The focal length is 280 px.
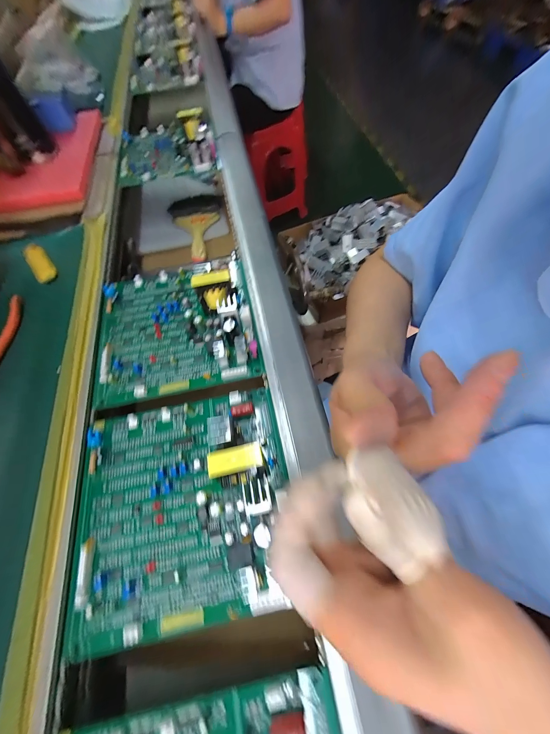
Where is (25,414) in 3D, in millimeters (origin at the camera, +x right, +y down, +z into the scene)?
(-342, 65, 379)

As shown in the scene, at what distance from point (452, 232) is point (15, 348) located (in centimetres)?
51.9

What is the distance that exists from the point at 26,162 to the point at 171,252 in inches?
10.39

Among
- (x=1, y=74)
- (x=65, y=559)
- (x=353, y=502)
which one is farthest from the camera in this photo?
(x=1, y=74)

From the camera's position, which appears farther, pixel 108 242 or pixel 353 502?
pixel 108 242

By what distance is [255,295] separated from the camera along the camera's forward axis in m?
0.34

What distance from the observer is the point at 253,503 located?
0.21 meters

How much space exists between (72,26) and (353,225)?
149.1 centimetres

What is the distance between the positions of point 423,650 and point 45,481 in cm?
31.8

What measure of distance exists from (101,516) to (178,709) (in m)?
0.14

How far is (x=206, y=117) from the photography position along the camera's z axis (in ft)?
3.04

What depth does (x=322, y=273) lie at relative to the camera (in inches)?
25.60

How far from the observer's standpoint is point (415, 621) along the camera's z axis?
0.10m

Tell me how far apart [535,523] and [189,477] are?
0.25 metres

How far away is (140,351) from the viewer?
0.32 m

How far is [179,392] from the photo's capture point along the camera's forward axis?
29.6 cm

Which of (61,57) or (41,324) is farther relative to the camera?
(61,57)

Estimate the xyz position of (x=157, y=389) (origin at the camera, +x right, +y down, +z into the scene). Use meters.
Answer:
(-0.127, 0.024, 0.299)

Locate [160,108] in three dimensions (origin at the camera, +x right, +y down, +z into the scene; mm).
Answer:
(-348, -785, 839)

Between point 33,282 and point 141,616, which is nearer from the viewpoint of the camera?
point 141,616

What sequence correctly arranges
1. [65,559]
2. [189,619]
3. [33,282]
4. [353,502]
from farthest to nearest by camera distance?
[33,282] > [65,559] > [189,619] > [353,502]

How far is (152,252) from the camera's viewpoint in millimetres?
558

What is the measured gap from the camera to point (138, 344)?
326 mm
